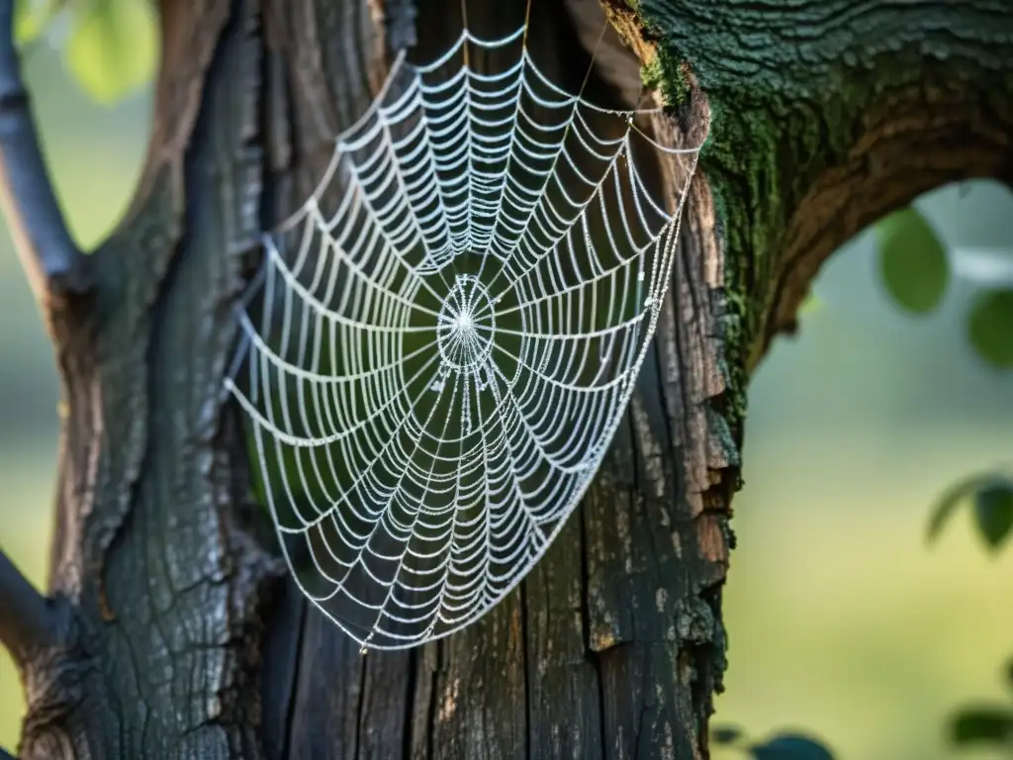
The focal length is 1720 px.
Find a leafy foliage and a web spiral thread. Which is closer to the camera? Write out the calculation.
Leafy foliage: at (912, 260), depth ≈ 93.2 cm
Web spiral thread: at (450, 337), depth ≈ 83.0 cm
Comparison: 83.0 < 93.2
Closer: web spiral thread
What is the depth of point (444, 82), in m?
0.843
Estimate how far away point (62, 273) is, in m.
0.812
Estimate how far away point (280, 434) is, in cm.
80.8
